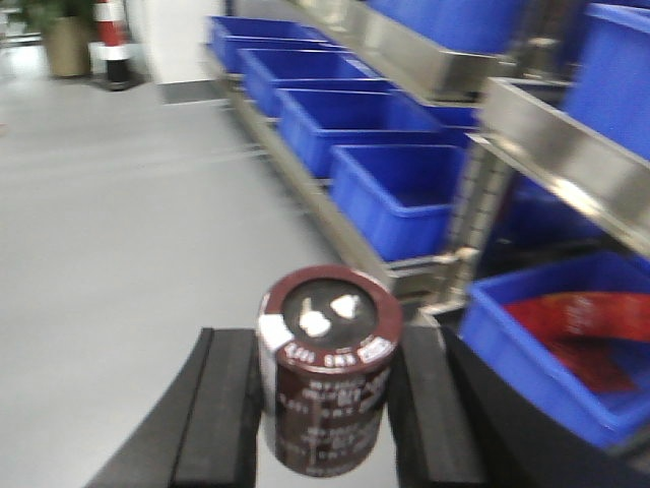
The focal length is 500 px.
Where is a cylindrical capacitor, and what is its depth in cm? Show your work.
Pixel: (327, 371)
Edges: (261, 371), (389, 371)
Size in pixels = 389 - 261 = 128 px
Physical size: about 2.8 cm
Depth = focal length * physical size / size in pixels = 500 * 2.8 / 128 = 10.9 cm
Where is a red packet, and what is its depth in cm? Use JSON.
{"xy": [584, 325], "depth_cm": 102.5}
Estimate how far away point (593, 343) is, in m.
1.063
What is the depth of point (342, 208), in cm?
149.0
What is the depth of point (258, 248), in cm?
176.1
